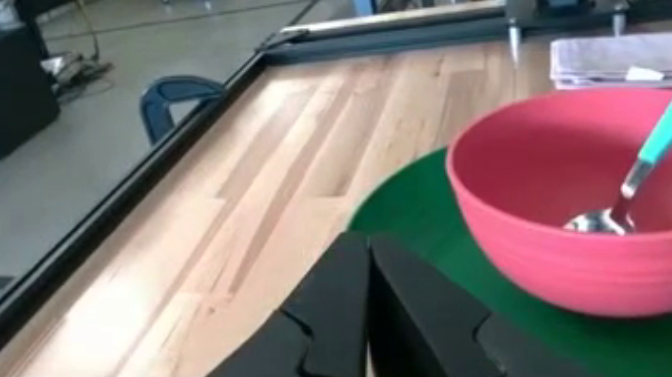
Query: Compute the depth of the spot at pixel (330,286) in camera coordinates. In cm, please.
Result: Depth: 8.3 centimetres.
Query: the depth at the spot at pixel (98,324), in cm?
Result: It's about 39.7 centimetres away.
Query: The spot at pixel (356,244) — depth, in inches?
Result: Depth: 3.9 inches.
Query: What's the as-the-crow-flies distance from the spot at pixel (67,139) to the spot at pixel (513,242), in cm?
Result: They're about 354.4 centimetres apart.
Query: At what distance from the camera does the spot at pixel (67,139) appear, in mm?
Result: Depth: 3420 millimetres.
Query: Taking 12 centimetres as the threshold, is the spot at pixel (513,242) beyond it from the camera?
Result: Yes
